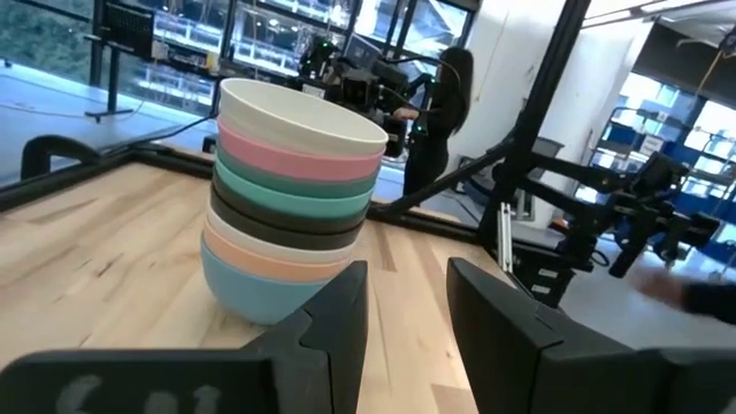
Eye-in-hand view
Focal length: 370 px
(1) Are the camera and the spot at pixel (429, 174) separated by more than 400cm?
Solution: No.
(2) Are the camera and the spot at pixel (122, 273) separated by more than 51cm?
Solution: No.
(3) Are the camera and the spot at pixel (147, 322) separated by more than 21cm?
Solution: Yes.
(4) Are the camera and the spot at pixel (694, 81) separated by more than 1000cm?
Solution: No.
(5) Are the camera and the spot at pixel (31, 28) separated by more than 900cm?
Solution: No.
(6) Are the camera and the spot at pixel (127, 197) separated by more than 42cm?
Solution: Yes.
